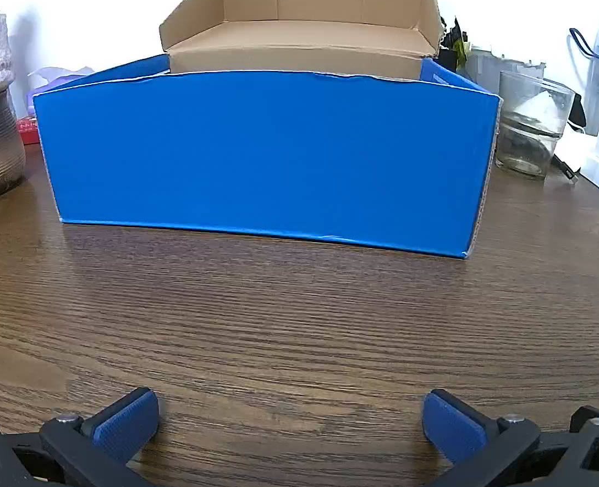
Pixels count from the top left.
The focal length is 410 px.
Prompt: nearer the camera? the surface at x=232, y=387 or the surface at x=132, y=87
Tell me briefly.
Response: Should be the surface at x=232, y=387.

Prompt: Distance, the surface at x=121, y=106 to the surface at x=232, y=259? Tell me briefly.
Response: Roughly 11.9 cm in a straight line.

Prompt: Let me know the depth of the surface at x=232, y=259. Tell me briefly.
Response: Roughly 24.3 cm.

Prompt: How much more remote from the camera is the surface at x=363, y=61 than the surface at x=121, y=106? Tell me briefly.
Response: Just about 15.5 cm.

